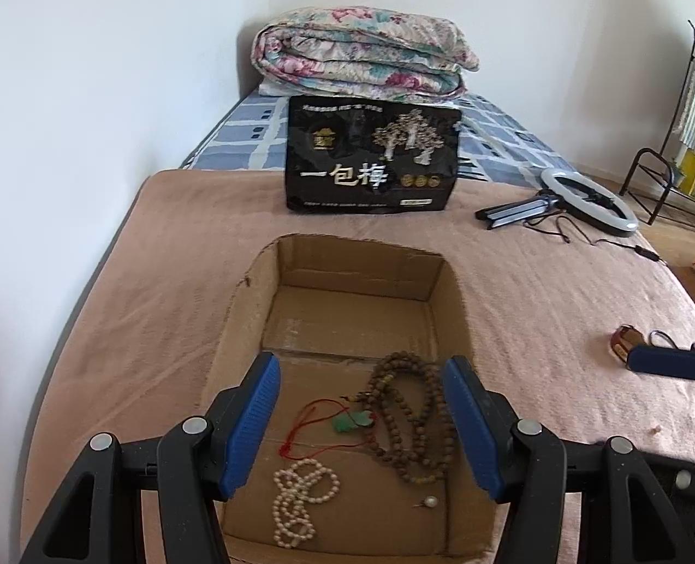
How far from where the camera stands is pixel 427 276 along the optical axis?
31.2cm

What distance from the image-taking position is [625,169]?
1602mm

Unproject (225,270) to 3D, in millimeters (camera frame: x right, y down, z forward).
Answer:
(-131, -12, 344)

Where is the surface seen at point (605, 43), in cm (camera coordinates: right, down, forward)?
(140.3, -130.7, 106.7)

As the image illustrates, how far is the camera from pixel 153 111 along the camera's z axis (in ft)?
1.413

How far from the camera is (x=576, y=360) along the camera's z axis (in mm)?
291

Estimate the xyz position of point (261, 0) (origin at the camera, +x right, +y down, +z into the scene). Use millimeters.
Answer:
(-345, -1080, 929)

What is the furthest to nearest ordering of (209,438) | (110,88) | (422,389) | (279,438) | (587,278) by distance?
(587,278), (110,88), (422,389), (279,438), (209,438)

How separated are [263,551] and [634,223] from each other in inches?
30.53

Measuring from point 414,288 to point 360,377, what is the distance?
10.6cm

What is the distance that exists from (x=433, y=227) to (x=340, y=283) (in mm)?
183

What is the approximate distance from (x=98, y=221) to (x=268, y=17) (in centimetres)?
127.9

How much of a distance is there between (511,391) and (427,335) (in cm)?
9.5

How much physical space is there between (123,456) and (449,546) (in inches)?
8.12

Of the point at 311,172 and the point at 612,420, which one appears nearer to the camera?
the point at 612,420

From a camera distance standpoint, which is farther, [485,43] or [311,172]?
[485,43]

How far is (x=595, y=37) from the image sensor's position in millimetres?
1058

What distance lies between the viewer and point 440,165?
1.394ft

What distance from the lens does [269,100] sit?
909 mm

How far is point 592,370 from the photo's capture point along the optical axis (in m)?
0.281

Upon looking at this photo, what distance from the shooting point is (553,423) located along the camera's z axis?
240 mm

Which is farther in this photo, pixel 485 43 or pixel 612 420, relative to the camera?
pixel 485 43

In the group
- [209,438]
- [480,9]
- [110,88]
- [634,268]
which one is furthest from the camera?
[480,9]
